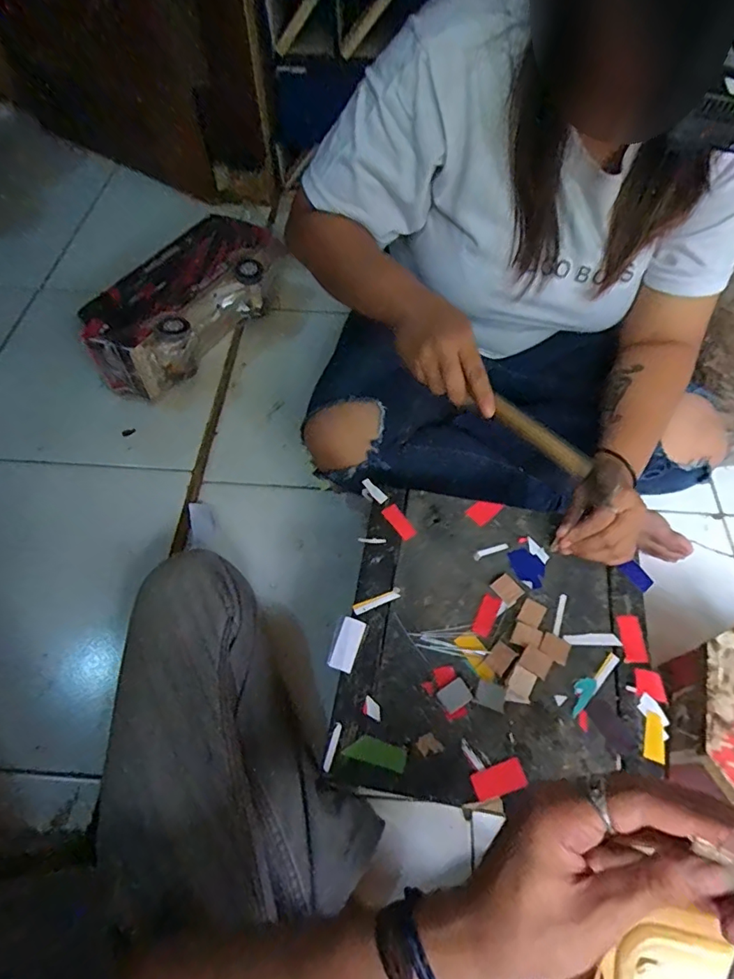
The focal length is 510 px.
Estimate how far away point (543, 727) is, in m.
0.448
